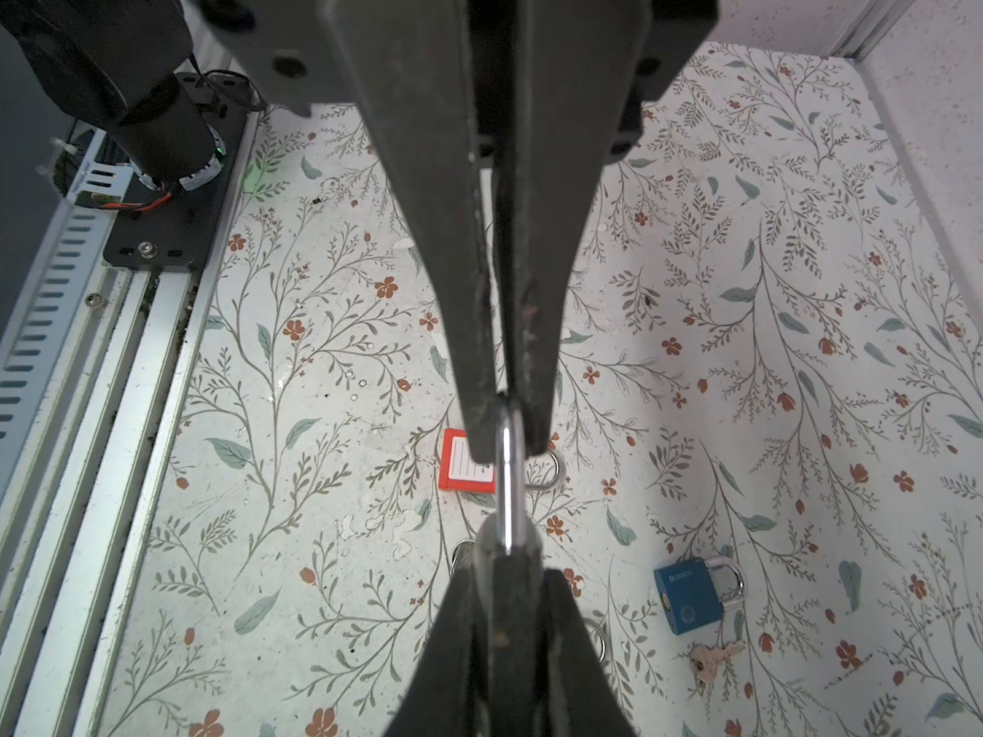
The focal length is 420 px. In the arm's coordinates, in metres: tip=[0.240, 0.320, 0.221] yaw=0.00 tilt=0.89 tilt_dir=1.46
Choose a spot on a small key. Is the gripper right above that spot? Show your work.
Small key: at (711, 658)
Spot straight below the gripper: (466, 564)
Gap right in the picture ≈ 0.166 m
Gap up in the picture ≈ -0.056 m
Picture right, in the arm's axes = (cos(yaw), sin(yaw)) = (cos(0.00), sin(0.00)) = (1.000, 0.000)
Picture up, in the arm's axes = (-sin(yaw), cos(yaw)) = (0.000, 1.000)
Move = gap right × picture right + gap up × picture up = 0.166 × (1.000, 0.000) + (-0.056) × (0.000, 1.000) = (0.166, -0.056) m
Target = tip + move = (0.240, 0.320) + (0.166, -0.056) = (0.406, 0.264) m
Length of the move = √(0.166² + (-0.056)²) = 0.175 m
Lined up (within 0.02 m)? 0.175 ≥ 0.02, so no
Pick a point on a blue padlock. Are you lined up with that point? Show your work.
Blue padlock: at (690, 596)
Spot straight below the gripper: (466, 564)
Gap right in the picture ≈ 0.150 m
Gap up in the picture ≈ -0.020 m
Picture right, in the arm's axes = (cos(yaw), sin(yaw)) = (cos(0.00), sin(0.00)) = (1.000, 0.000)
Picture up, in the arm's axes = (-sin(yaw), cos(yaw)) = (0.000, 1.000)
Move = gap right × picture right + gap up × picture up = 0.150 × (1.000, 0.000) + (-0.020) × (0.000, 1.000) = (0.150, -0.020) m
Target = tip + move = (0.240, 0.320) + (0.150, -0.020) = (0.390, 0.300) m
Length of the move = √(0.150² + (-0.020)²) = 0.151 m
Lined up (within 0.02 m)? 0.151 ≥ 0.02, so no
